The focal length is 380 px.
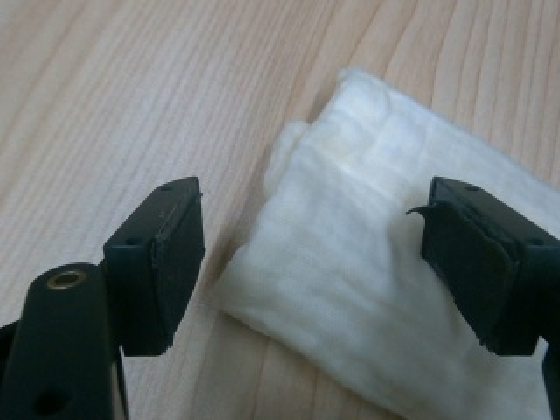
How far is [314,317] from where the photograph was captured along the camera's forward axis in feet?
0.36

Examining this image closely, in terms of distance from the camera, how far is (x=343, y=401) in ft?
0.34

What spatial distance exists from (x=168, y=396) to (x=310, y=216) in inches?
2.55

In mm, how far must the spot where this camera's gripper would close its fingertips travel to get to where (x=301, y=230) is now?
9

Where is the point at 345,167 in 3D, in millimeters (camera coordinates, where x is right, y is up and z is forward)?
(21, 14, 123)

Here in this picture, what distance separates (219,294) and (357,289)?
4.1 cm

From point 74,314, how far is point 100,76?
0.10 m

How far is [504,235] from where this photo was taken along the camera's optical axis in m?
0.07

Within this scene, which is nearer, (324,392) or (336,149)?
(324,392)

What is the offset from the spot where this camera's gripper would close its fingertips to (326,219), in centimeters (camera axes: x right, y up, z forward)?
(0.2, -0.1, 0.6)

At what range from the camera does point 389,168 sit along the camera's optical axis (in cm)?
12.3

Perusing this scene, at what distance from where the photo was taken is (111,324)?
0.06 meters

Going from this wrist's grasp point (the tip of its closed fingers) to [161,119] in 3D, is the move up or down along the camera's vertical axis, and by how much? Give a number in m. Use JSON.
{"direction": "up", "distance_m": 0.032}

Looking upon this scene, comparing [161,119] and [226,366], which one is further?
[161,119]

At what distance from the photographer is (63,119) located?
0.13 m

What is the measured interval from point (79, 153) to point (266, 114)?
62 millimetres

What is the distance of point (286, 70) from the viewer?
0.13 m

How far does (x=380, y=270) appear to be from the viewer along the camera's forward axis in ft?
0.37

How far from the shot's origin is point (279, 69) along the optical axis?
0.438ft

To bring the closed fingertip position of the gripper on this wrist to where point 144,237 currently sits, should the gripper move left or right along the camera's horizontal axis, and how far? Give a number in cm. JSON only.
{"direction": "left", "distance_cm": 3.7}

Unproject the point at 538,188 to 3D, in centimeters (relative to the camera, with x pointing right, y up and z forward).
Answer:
(8.4, 0.7, 12.0)

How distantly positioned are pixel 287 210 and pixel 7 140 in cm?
9.5

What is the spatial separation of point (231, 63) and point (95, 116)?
0.05 metres

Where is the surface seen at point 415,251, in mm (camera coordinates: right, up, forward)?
(41, -13, 115)

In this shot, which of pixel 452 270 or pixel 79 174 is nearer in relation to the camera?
pixel 452 270
